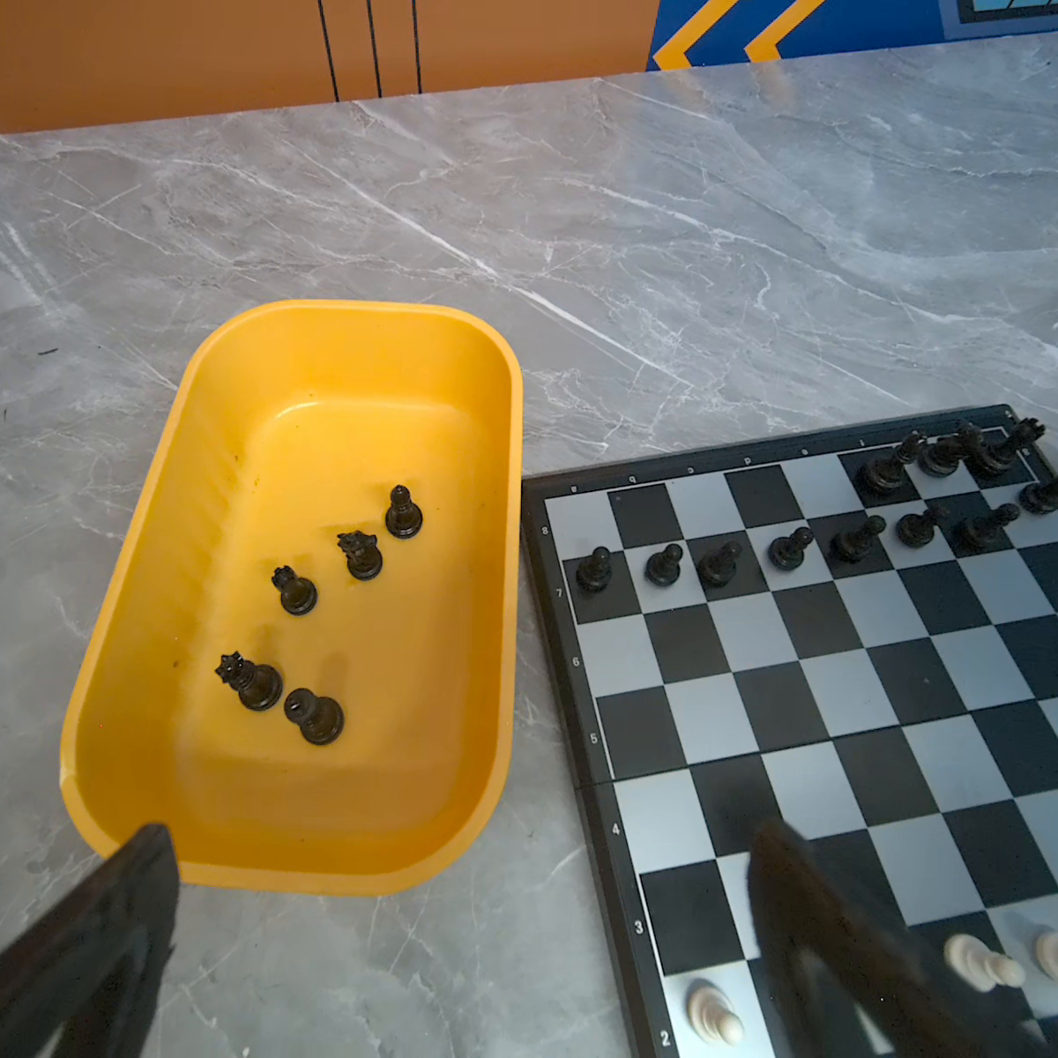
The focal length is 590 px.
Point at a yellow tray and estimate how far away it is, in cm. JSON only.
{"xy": [336, 402], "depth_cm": 35.1}
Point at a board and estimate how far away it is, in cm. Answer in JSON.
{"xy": [894, 699], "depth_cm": 26.1}
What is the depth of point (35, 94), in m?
0.492
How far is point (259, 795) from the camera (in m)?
0.260
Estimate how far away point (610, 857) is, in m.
0.237
